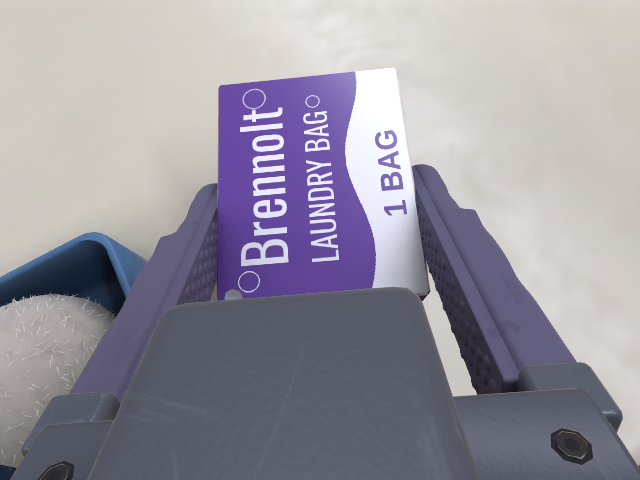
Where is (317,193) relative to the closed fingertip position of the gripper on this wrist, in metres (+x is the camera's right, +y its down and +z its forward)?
(0.000, 0.002, -0.023)

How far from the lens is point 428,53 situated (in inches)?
9.88

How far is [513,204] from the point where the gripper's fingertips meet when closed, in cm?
11.1

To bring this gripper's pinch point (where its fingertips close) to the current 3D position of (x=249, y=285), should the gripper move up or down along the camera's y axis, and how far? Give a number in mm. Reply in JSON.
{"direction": "down", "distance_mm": 32}

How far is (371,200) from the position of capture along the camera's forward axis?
14.2 centimetres

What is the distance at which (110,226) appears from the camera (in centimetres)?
23.0

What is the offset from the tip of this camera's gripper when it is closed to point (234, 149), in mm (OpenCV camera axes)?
(-29, -14, -16)

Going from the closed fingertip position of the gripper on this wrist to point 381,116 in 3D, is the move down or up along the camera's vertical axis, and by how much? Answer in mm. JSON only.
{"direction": "up", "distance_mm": 26}

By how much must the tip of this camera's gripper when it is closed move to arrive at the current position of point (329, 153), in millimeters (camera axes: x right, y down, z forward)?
(4, -12, -19)

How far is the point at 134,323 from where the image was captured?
0.322 ft

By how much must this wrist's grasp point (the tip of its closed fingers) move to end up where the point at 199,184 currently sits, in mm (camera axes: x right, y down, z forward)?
(-64, -12, 67)

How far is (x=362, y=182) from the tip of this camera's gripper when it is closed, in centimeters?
2.8

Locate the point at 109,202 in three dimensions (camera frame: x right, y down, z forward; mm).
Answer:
(-114, -20, 235)

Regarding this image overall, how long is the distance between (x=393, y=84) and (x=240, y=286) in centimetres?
9.0

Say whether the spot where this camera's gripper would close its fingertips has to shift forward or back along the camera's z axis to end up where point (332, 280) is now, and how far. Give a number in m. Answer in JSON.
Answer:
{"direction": "back", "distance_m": 0.033}

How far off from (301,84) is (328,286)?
7.6cm

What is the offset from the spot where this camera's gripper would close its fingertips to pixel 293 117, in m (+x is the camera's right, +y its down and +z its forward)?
(-0.009, -0.026, -0.013)

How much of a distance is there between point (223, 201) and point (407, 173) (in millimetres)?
62

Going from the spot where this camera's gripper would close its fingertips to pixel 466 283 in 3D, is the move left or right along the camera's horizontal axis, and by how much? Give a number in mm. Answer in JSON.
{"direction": "right", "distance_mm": 35}

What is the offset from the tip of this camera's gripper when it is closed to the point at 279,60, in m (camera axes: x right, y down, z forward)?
(-0.023, -0.089, 0.089)
